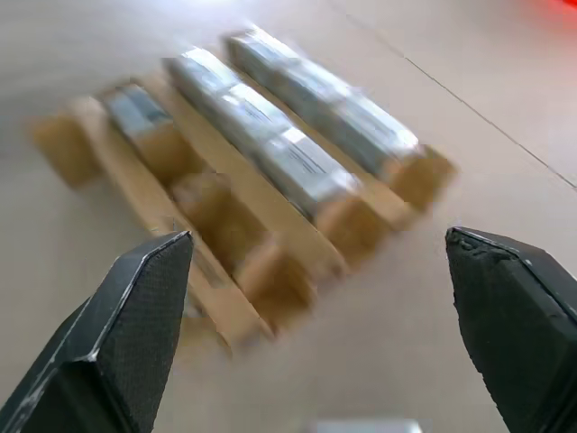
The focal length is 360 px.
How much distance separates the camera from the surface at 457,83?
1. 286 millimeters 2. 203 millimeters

1.

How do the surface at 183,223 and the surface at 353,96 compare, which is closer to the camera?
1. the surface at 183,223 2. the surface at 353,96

1.

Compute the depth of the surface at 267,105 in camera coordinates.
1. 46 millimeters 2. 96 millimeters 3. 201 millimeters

3.

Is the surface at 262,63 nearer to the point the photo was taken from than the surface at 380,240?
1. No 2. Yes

1.

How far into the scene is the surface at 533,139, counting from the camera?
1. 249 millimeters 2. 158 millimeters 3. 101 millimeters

1.

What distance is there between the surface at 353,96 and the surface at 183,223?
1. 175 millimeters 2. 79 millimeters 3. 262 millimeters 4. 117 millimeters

4.

